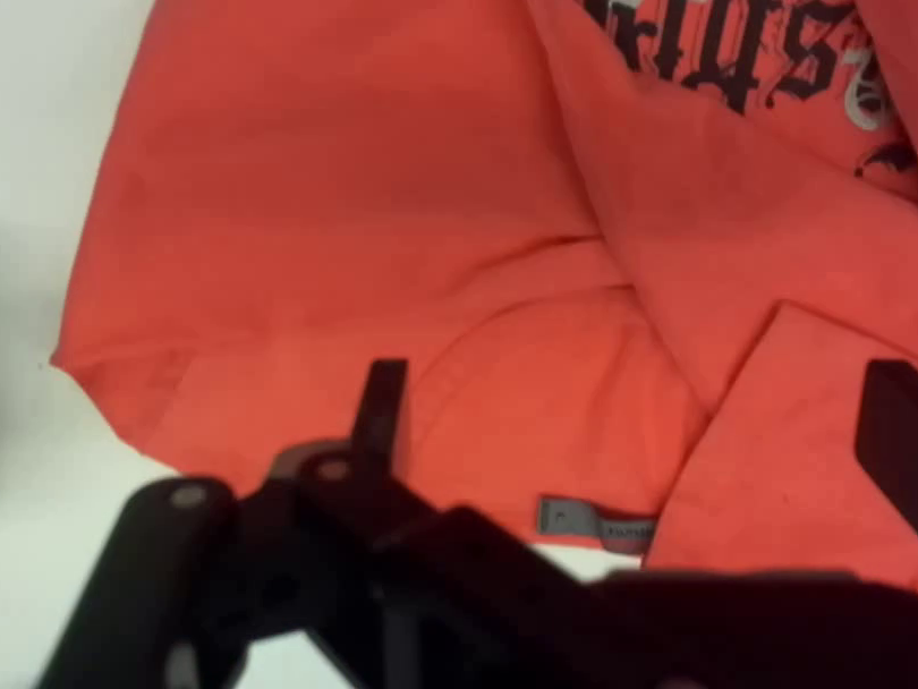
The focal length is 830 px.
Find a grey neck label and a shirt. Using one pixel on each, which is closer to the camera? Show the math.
Grey neck label: pixel (571, 518), depth: about 29.3 cm
Shirt: pixel (350, 100), depth: about 25.4 cm
Compare the depths: 25.4 < 29.3
Answer: shirt
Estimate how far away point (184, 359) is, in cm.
28.2
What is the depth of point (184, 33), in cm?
25.1
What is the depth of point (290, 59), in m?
0.249
